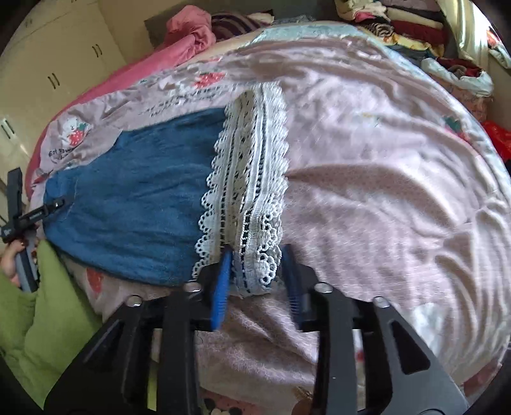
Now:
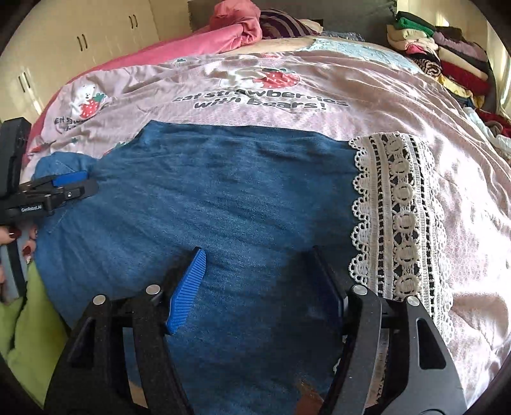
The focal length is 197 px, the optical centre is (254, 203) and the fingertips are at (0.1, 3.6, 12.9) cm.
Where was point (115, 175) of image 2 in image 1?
[94, 176]
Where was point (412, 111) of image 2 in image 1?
[304, 67]
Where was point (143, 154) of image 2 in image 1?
[116, 153]
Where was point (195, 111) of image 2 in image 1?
[151, 119]
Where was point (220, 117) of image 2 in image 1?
[164, 118]
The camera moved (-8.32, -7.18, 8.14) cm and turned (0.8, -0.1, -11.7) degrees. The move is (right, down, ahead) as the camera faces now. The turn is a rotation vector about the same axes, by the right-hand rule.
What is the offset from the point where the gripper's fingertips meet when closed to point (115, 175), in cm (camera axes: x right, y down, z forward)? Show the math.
Same point in image 1: (94, 176)
Lens distortion: too large to triangulate
Depth ≈ 16.6 cm
Right of the camera ≈ -14.5 cm
Down from the camera ≈ -3.0 cm
From the fingertips = (right, down, depth) - fingertips = (-14.5, -3.0, 16.6) - (0.1, 3.6, 12.9) = (-14.6, -6.6, 3.7) cm
If I closed now, would that point be between the fingertips? no
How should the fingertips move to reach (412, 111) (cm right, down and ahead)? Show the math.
Same point in image 1: (304, 67)
Lens distortion: too large to triangulate
Depth ≈ 17.4 cm
Right of the camera ≈ 20.6 cm
Down from the camera ≈ -12.1 cm
From the fingertips = (right, down, depth) - fingertips = (20.6, -12.1, 17.4) - (0.1, 3.6, 12.9) = (20.5, -15.7, 4.5) cm
If I closed now, would that point be between the fingertips? no
